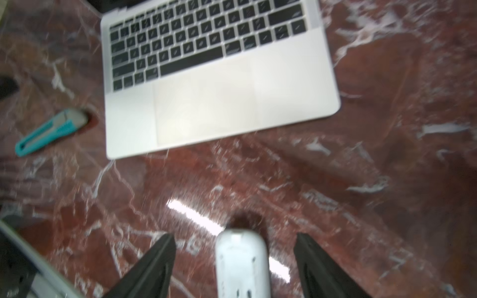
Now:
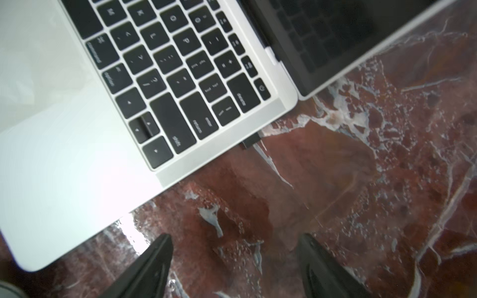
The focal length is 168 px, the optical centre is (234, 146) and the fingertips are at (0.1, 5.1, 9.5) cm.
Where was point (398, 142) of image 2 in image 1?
[434, 10]
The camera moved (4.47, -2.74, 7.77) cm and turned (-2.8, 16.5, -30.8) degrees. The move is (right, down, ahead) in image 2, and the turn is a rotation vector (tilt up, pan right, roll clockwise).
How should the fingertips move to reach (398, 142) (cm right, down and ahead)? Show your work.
Same point in image 1: (434, 10)
Lens distortion: small, but non-square pixels can throw off triangulation
Depth ~ 14.9 cm
Right of the camera ~ 14.7 cm
Down from the camera ~ -0.3 cm
From the fingertips = (right, down, depth) - fingertips = (14.7, -0.3, 14.9) - (0.1, 5.1, 9.5) = (14.6, -5.4, 5.4) cm
If I closed now, would that point be between the fingertips? no
